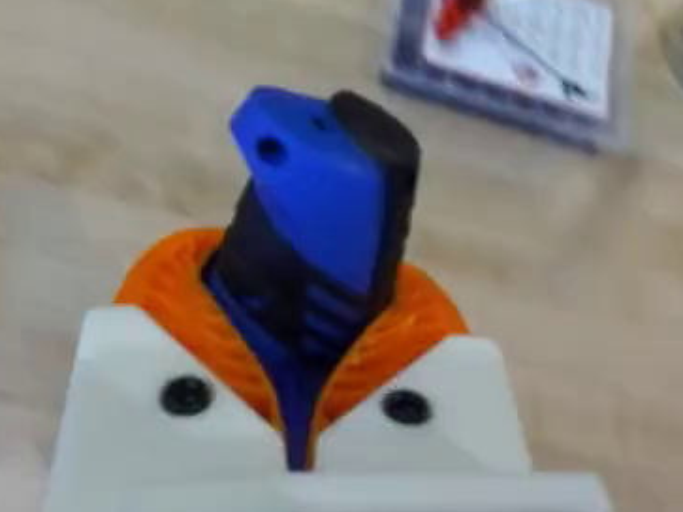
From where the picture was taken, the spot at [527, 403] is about 0.510 m away.
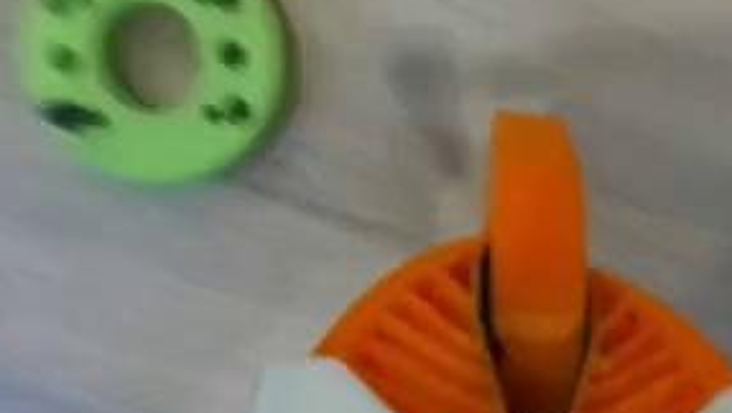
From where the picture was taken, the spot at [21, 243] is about 0.370 m away.
